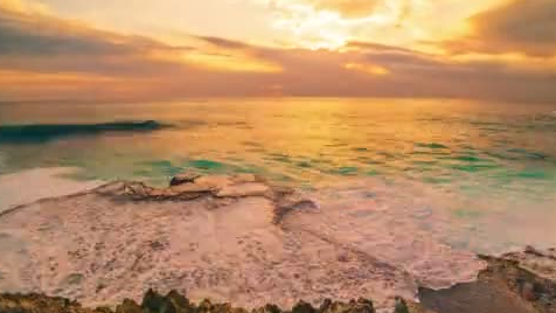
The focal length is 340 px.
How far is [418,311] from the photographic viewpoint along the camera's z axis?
4.92 meters

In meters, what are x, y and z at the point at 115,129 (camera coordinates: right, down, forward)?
(-15.92, -2.71, 33.40)

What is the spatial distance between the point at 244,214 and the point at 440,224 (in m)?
5.10

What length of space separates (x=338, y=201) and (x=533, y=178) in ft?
33.5

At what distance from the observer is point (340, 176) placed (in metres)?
14.6

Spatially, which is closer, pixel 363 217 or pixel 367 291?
pixel 367 291

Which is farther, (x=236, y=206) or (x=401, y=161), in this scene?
(x=401, y=161)

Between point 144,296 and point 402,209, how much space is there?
7.69 meters

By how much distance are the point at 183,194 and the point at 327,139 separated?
784 inches

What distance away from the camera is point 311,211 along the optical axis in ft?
31.4

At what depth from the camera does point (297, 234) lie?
7659 mm

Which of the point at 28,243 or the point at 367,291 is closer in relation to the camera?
the point at 367,291

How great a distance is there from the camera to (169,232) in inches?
294

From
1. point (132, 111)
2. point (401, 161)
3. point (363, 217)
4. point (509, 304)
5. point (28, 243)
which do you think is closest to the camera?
point (509, 304)

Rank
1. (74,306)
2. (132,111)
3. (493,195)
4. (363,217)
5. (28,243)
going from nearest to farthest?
(74,306)
(28,243)
(363,217)
(493,195)
(132,111)

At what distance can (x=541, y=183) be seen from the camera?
45.8 ft

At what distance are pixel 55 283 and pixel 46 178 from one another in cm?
979

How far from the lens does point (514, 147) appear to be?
23896 millimetres

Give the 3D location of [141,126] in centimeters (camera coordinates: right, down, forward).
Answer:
(-1476, -326, 3702)

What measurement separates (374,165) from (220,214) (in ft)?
35.3

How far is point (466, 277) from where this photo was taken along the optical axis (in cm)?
599

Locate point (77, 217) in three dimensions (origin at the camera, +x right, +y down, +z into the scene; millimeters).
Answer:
(-4830, 1473, 8342)

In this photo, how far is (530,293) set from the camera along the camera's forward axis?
537cm
